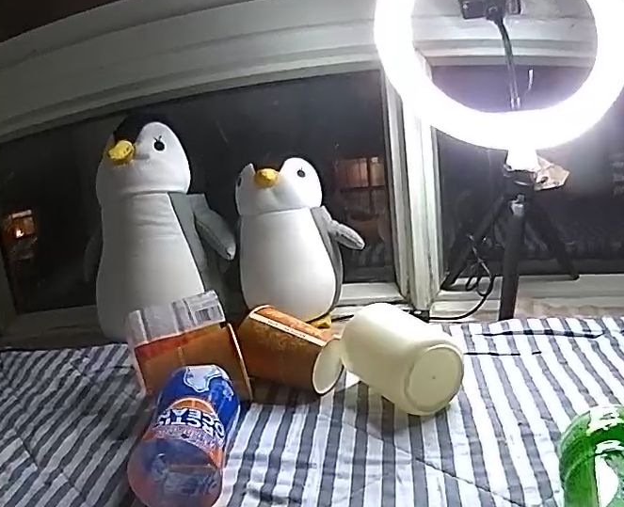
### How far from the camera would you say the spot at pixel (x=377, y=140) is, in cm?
75.5 cm

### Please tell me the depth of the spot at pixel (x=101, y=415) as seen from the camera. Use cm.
52.9 cm

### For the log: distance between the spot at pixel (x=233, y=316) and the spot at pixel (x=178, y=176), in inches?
7.6 in

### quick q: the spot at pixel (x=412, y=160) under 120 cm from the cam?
Yes

